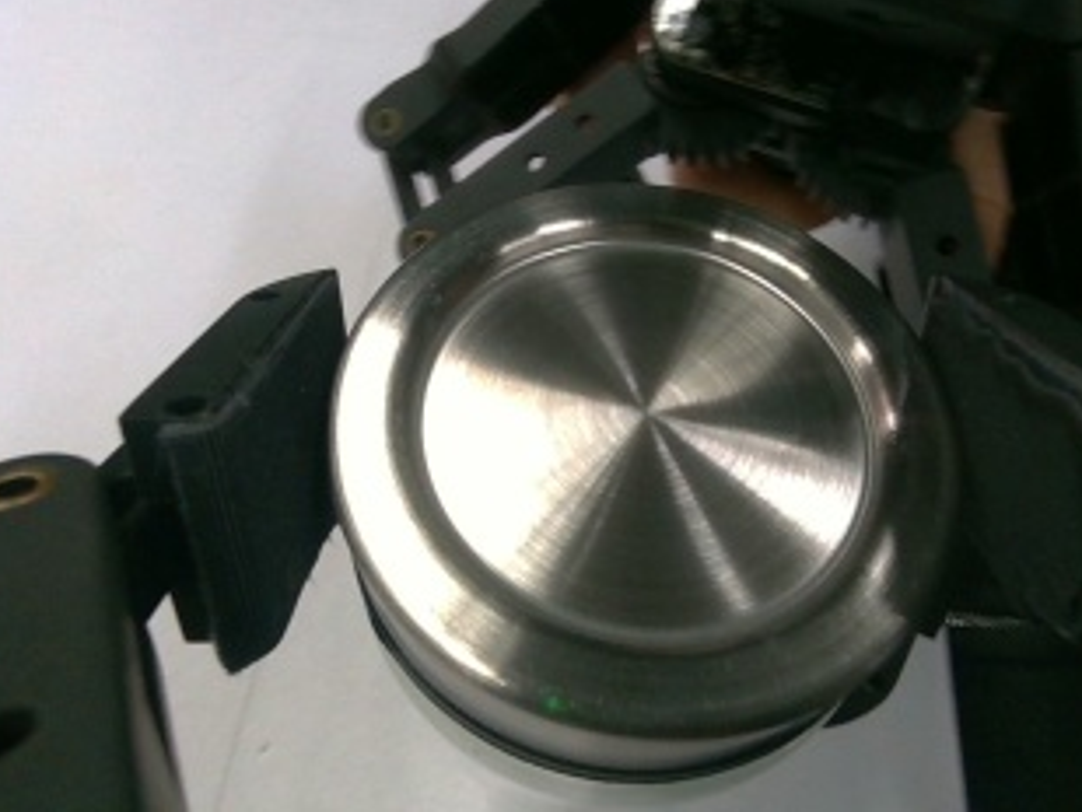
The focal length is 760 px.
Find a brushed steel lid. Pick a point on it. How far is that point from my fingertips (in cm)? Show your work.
Where the fingertips would meet: pixel (618, 359), depth: about 10.8 cm
Brushed steel lid: pixel (642, 446), depth: about 8.4 cm
Forward = object depth - fingertip depth = 8.4 - 10.8 = -2.4 cm
Right of the fingertips: about 0.2 cm
Down from the fingertips: about 1.1 cm
Straight-line distance = sqrt(forward^2 + right^2 + down^2) = sqrt((-2.4)^2 + 0.2^2 + 1.1^2) = 2.6 cm
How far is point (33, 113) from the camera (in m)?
0.324
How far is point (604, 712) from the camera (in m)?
0.074
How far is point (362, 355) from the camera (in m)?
0.088
